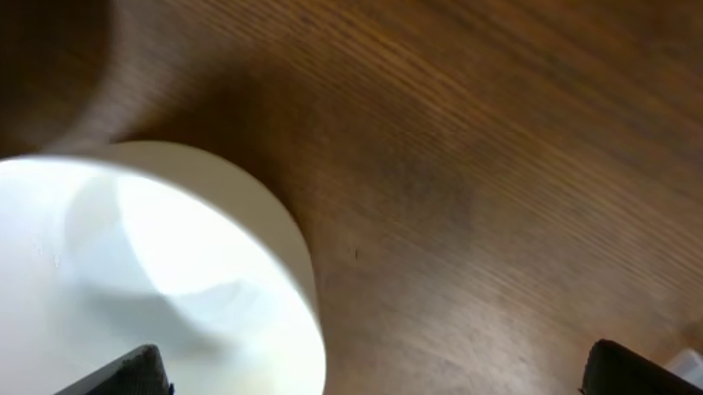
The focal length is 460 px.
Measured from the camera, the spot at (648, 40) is 12.6 centimeters away.
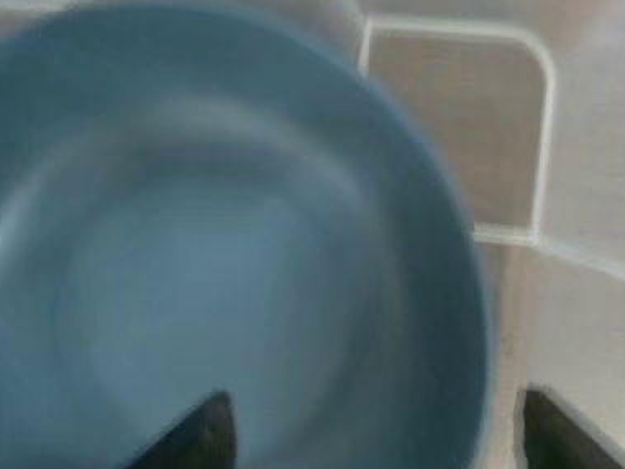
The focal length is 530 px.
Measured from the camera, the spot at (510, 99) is 18.7 centimeters away.
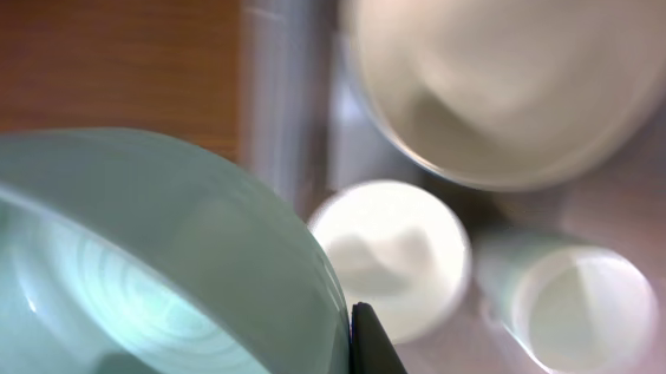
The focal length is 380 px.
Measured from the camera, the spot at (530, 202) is 32.7 centimeters away.
